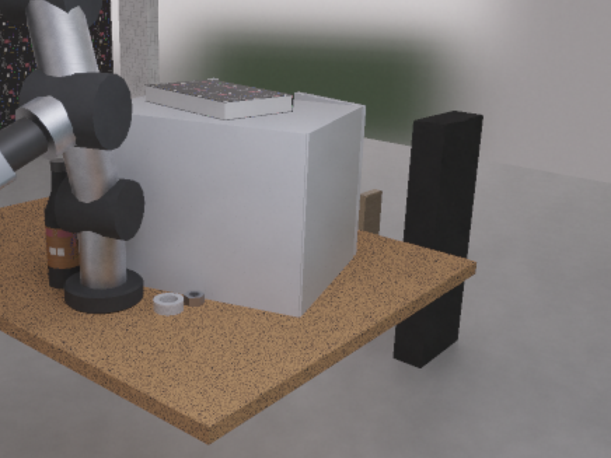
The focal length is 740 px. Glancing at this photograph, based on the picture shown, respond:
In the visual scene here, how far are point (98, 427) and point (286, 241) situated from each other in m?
1.310

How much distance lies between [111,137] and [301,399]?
5.332 feet

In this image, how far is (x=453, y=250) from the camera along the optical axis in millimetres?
2656

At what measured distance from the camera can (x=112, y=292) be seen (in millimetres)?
1241

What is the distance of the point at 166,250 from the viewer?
131.5 cm

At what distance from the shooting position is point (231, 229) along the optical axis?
4.118 ft

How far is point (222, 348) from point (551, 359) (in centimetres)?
196.5

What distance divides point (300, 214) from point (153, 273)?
0.318 metres

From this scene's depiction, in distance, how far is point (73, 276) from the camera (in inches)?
51.01

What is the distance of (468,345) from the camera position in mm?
2859

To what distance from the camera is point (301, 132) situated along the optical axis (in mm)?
1169

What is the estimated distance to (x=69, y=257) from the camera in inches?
51.67

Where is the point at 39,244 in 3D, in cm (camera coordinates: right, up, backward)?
(-55.5, -3.2, -153.8)

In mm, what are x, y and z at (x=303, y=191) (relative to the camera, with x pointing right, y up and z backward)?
(-3, 61, -1189)

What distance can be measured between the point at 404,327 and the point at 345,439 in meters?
0.558

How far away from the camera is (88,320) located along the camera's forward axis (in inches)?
47.88

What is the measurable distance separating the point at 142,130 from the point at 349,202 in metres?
0.429

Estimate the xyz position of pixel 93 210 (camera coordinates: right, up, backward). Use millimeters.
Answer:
(-344, 29, -1191)
